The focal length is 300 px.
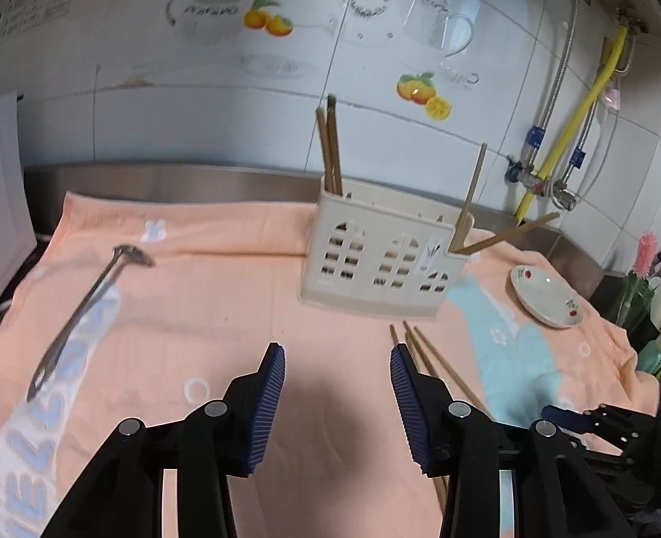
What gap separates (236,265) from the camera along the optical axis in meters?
0.39

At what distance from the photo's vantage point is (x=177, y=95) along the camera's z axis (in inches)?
12.28

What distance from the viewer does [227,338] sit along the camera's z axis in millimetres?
293

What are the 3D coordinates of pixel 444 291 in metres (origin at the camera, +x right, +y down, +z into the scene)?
(0.149, 0.029, 0.372)

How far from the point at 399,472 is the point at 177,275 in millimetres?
328

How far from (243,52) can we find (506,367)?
0.54m

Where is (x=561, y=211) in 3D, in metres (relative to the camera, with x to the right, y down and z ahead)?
(0.578, -0.149, 0.581)

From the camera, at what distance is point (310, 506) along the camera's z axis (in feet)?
0.58

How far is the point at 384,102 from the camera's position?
0.38 meters

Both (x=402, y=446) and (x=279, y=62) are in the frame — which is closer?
(x=402, y=446)

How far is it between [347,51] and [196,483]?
43.7cm

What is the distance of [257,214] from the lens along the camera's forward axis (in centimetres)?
40.0

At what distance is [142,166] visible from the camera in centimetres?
33.6

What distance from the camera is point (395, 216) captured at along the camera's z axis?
295mm

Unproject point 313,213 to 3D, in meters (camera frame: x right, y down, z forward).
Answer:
(-0.025, -0.079, 0.420)

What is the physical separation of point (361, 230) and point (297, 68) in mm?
236

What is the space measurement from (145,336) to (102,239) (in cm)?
20.7

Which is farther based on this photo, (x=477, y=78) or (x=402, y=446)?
(x=477, y=78)

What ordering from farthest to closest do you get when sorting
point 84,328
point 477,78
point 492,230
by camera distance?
point 492,230 → point 477,78 → point 84,328

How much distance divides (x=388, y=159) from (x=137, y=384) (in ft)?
1.44

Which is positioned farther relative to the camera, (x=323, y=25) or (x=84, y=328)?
(x=323, y=25)

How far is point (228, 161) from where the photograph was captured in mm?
390

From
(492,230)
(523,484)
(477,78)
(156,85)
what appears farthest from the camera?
(492,230)
